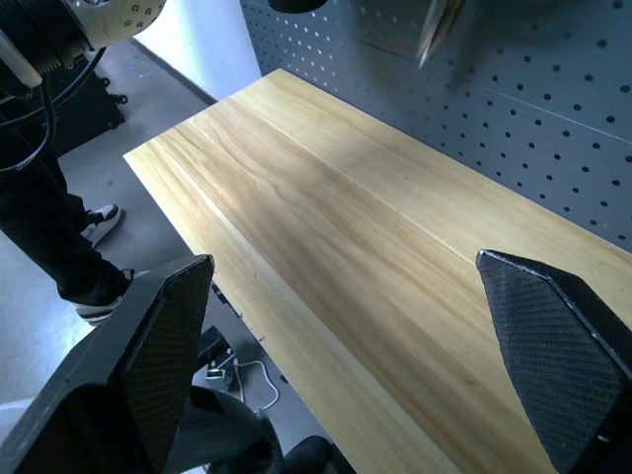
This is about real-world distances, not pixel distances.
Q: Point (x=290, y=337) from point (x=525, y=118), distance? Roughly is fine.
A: Straight line: 30 cm.
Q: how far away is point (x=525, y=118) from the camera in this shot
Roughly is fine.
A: Around 36 cm.
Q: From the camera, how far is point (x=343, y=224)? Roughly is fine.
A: It's roughly 42 cm from the lens.
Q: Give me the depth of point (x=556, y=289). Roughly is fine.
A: 7 cm or so.
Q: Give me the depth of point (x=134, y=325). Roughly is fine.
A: That's 7 cm.
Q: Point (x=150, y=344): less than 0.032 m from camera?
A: No
